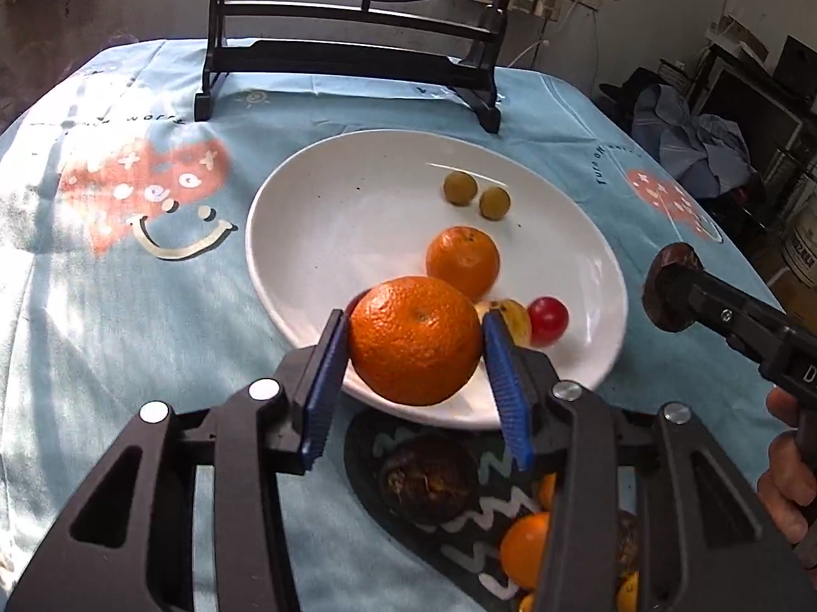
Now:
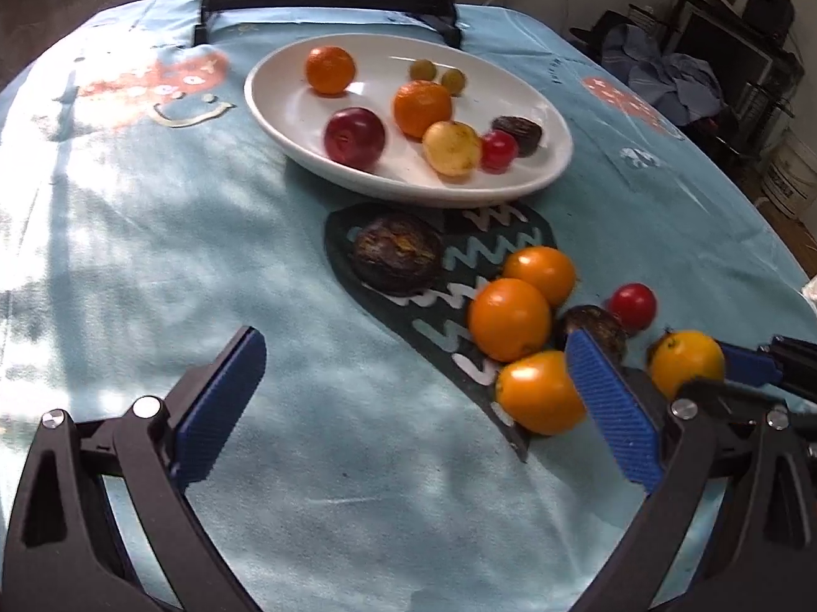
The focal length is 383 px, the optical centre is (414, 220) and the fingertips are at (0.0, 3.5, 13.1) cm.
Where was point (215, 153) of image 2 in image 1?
[211, 311]
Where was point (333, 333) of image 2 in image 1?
[356, 561]
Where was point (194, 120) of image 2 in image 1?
[187, 250]
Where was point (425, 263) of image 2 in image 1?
[459, 499]
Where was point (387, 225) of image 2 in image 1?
[418, 461]
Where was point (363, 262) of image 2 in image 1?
[390, 494]
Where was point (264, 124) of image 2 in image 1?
[264, 299]
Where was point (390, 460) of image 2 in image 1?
out of view
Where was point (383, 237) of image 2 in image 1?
[413, 478]
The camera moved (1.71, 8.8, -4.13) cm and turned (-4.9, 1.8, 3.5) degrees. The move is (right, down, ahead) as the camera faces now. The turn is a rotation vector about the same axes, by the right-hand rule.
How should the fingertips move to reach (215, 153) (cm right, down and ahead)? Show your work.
Match in image 1: (211, 311)
Lens distortion: too large to triangulate
Depth by eye ≈ 23.2 cm
Right of the camera ≈ -13.5 cm
Down from the camera ≈ -4.6 cm
Offset = (right, down, depth) - fingertips = (-13.5, -4.6, 23.2) - (0.0, 3.5, 13.1) = (-13.5, -8.1, 10.1) cm
Between the fingers? no
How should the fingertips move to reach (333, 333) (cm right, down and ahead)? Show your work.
Match in image 1: (356, 561)
Lens distortion: too large to triangulate
Depth by eye ≈ 16.7 cm
Right of the camera ≈ -3.7 cm
Down from the camera ≈ 5.1 cm
Offset = (right, down, depth) - fingertips = (-3.7, 5.1, 16.7) - (0.0, 3.5, 13.1) = (-3.7, 1.6, 3.6) cm
Between the fingers? no
